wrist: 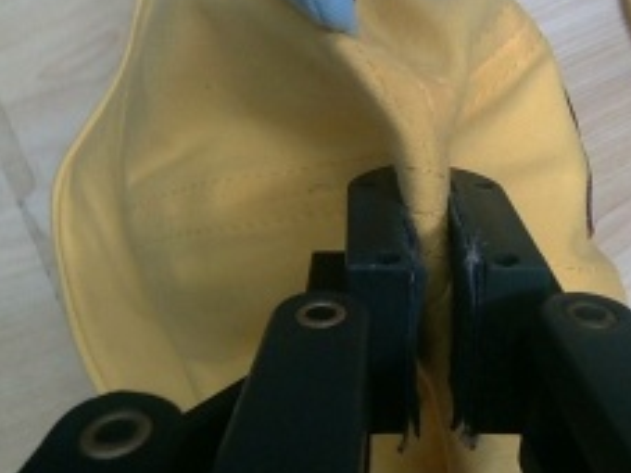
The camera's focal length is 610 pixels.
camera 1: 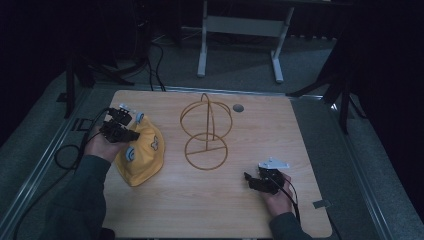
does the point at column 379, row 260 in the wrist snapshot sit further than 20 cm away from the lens Nope
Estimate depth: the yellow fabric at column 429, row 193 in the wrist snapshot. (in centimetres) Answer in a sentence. From where the picture was taken, the yellow fabric at column 429, row 193 in the wrist snapshot is about 9.6 cm away.
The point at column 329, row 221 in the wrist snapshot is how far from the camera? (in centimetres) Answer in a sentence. In camera coordinates, the point at column 329, row 221 in the wrist snapshot has a depth of 13.4 cm.
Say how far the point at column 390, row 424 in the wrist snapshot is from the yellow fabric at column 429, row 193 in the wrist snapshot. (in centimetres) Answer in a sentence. The real-world distance between the point at column 390, row 424 in the wrist snapshot and the yellow fabric at column 429, row 193 in the wrist snapshot is approximately 3.6 cm.
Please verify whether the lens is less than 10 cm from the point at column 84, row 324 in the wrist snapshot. Nope
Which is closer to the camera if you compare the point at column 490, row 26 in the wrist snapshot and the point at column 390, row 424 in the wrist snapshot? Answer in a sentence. Of the point at column 490, row 26 in the wrist snapshot and the point at column 390, row 424 in the wrist snapshot, nearest the camera position is the point at column 390, row 424 in the wrist snapshot.
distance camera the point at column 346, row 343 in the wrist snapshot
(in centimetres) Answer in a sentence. The point at column 346, row 343 in the wrist snapshot lies at roughly 6.9 cm from the camera.
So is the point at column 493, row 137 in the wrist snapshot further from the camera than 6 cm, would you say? Yep
